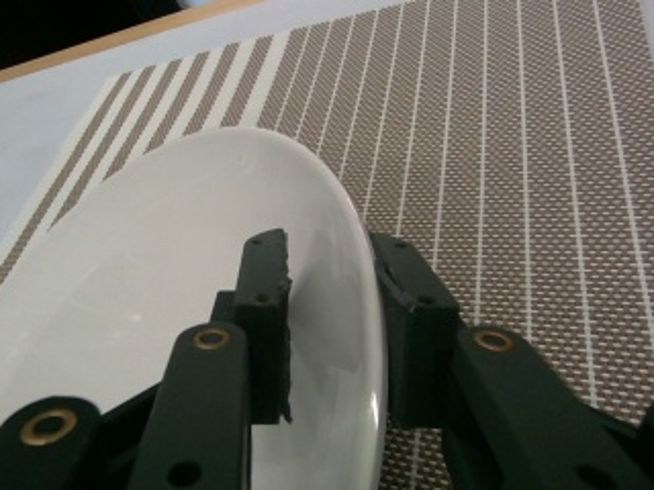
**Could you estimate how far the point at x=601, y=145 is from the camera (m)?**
0.146 m

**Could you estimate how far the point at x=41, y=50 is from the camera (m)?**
1.325 m

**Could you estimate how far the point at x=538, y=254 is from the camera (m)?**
0.133 m

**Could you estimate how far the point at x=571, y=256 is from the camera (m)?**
0.130 m

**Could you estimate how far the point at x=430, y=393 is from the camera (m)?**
0.078 m

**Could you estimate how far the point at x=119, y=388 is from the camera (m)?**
0.159 m

